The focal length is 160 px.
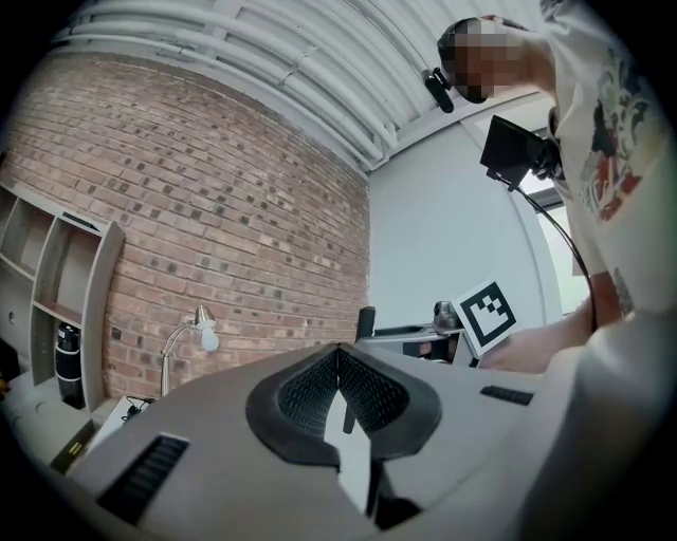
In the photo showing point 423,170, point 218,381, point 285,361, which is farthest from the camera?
point 423,170

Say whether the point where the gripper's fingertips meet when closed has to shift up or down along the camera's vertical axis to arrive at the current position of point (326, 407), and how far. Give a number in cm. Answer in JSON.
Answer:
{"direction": "down", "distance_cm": 3.8}

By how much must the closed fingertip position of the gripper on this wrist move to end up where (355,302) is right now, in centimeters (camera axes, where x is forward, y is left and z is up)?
(98.1, -10.7, -17.6)

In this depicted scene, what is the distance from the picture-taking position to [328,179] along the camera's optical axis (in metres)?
1.133

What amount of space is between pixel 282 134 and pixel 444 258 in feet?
4.491

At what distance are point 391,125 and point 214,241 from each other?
178.9 centimetres

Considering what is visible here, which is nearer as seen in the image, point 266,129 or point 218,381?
point 218,381

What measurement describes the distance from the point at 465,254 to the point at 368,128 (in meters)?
1.379

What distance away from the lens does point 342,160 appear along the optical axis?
4.350 feet

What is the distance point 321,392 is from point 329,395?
13mm

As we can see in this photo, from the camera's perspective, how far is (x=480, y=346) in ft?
0.389

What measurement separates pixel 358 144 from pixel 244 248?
1251 mm

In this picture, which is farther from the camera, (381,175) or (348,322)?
(381,175)

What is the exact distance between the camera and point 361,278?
117.9cm

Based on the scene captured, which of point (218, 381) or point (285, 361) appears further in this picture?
point (285, 361)

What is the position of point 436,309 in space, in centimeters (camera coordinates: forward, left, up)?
(20.5, -13.9, -5.6)

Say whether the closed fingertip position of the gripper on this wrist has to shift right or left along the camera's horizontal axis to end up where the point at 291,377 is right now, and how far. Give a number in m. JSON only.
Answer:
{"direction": "left", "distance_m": 0.031}

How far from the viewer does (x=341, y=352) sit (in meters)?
0.099

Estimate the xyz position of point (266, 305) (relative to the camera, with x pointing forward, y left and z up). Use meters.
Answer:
(0.674, 0.330, -0.163)

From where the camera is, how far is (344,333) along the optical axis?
38.15 inches

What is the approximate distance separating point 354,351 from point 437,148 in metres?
1.671

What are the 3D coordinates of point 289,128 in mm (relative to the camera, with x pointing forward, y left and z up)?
(949, 380, 1076)

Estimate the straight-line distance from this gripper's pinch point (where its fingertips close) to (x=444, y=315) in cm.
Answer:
13.9

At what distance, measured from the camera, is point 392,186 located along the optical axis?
132.7 centimetres

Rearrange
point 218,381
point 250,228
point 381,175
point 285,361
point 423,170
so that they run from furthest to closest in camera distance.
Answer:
point 381,175
point 423,170
point 250,228
point 285,361
point 218,381

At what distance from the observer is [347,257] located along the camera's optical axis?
1.111m

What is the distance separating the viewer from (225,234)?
0.598 meters
